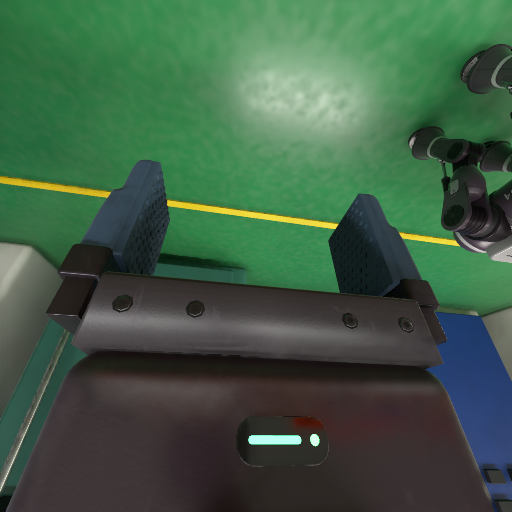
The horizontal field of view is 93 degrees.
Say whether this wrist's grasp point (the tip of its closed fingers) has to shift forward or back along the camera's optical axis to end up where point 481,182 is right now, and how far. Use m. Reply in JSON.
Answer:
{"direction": "forward", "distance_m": 0.623}

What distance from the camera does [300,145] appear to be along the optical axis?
112.2cm

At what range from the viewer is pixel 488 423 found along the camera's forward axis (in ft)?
6.70

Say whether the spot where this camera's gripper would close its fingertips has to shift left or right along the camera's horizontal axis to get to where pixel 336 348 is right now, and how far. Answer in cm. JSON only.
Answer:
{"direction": "right", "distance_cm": 2.0}

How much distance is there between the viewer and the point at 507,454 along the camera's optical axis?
1.94m

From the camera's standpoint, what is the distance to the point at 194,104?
98.3 centimetres

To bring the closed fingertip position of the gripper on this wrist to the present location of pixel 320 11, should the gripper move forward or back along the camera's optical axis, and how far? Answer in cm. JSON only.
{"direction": "forward", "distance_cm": 61.3}

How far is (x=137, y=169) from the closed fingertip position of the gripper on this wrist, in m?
0.06

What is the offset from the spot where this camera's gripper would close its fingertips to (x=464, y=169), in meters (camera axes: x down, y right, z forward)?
(-0.258, 0.683, 0.660)

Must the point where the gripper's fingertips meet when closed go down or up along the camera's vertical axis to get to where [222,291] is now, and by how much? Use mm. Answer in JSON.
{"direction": "down", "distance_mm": 36}

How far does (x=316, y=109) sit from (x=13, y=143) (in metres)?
1.43

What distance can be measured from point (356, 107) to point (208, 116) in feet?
2.01

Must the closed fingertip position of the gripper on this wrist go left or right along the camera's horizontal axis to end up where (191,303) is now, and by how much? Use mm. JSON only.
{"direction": "left", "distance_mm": 18}

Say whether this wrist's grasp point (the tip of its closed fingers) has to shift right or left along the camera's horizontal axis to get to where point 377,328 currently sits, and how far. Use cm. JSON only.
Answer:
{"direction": "right", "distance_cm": 3.3}

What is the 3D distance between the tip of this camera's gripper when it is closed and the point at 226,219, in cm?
148.2

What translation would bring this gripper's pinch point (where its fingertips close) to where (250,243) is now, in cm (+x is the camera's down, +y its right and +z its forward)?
(-6.8, -4.3, 167.7)

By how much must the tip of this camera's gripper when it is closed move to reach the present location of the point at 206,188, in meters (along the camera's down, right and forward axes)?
(-0.356, -0.282, 1.232)

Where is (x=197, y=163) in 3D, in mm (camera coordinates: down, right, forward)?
(-471, -298, 1222)

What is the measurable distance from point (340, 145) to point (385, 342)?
1.23m

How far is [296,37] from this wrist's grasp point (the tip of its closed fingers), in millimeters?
974
